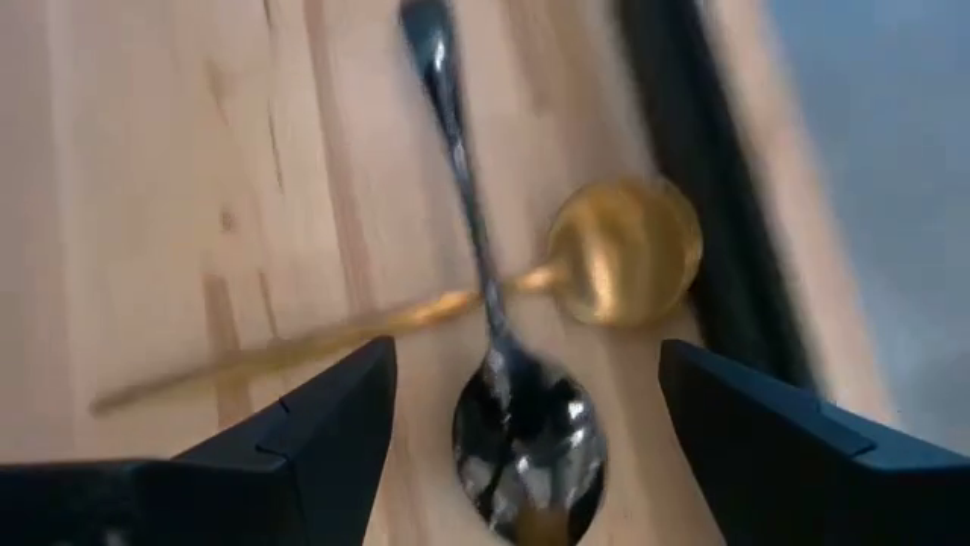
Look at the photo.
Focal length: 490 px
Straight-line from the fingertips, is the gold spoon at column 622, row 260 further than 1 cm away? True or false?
True

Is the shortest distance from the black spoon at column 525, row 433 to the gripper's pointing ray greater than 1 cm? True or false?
True

